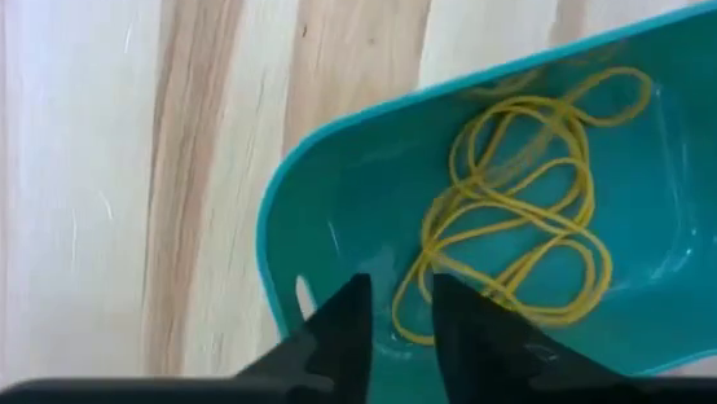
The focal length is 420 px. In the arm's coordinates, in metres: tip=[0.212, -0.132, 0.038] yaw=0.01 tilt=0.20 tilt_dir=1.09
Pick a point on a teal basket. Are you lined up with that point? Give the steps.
Teal basket: at (681, 162)
Spot straight below the gripper: (381, 248)
Offset right in the picture ≈ 0.109 m
Offset up in the picture ≈ 0.030 m
Picture right, in the arm's axes = (cos(yaw), sin(yaw)) = (cos(0.01), sin(0.01)) = (1.000, 0.010)
Picture up, in the arm's axes = (-sin(yaw), cos(yaw)) = (-0.010, 1.000)
Move = offset right × picture right + offset up × picture up = 0.109 × (1.000, 0.010) + 0.030 × (-0.010, 1.000) = (0.109, 0.031) m
Goal = tip + move = (0.212, -0.132) + (0.109, 0.031) = (0.321, -0.101) m
Distance to move = √(0.109² + 0.031²) = 0.113 m
Lined up (within 0.02 m)? 0.113 ≥ 0.02, so no
